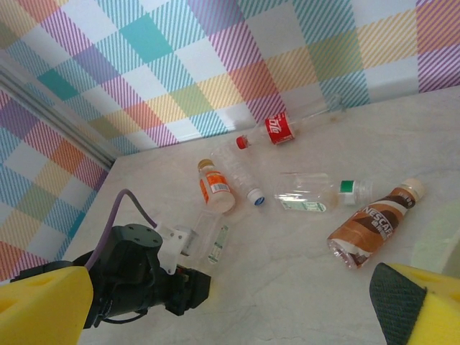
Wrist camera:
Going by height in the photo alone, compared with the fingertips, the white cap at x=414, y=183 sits higher.
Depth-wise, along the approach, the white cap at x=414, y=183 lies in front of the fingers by 0.303 m.
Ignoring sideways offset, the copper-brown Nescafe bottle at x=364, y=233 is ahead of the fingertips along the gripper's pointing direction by 0.241 m.
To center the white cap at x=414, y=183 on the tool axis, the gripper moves 0.278 m to the right and 0.126 m down.
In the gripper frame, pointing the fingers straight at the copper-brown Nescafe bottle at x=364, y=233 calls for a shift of 0.186 m to the right and 0.170 m down.
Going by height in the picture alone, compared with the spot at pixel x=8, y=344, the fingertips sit higher.
